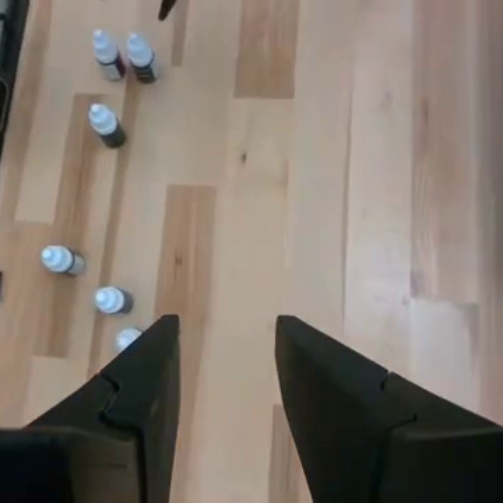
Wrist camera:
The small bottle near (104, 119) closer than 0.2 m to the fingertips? no
